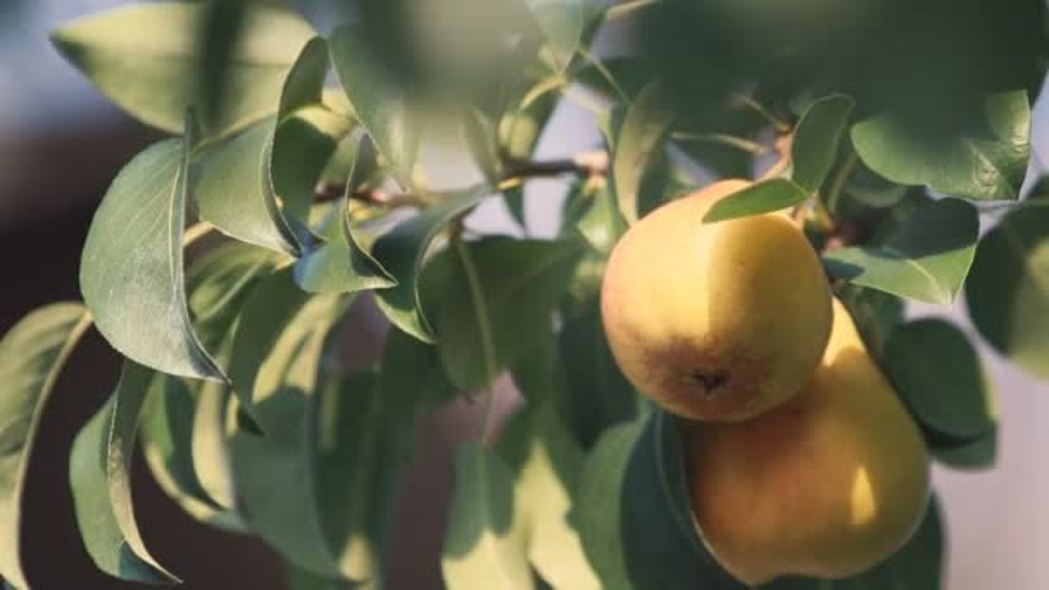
**What's the range from the camera to the sunlit leaf located at (145, 264)? No need to be exact. Tell me briefly.**
Roughly 20 inches from the viewpoint.

**Estimate how far the branch located at (508, 178) lies from the ripe pear on branch located at (715, 307) in the physical scene. No need to be exact. Tell me briefly.**
Looks like 5 inches.

**Quick one: depth of the green leaf located at (285, 418)? No need to be exact. Tell me briefly.**
Close to 26 inches.

**Distance of the ripe pear on branch located at (715, 307) from the lens? No need to be exact. Answer in a sentence.**
It's about 20 inches away.

**Which one is less deep in the scene, the pear located at (813, 473) or the branch located at (508, 178)? Answer in a sentence.**
The pear is the nearer one.

**Which of the surface at (944, 235) or the surface at (739, 16) is the shorter distance from the camera? Answer in a sentence.**
The surface at (739, 16) sits closer.

**Tell me the distance between the camera and the surface at (532, 387). No need to be exact. Answer in a sentence.**
The camera is 26 inches from the surface at (532, 387).

**Tell me the distance between the pear located at (813, 473) and the green leaf located at (285, 418). No need to be exact. Tell me briefly.**
About 8 inches.

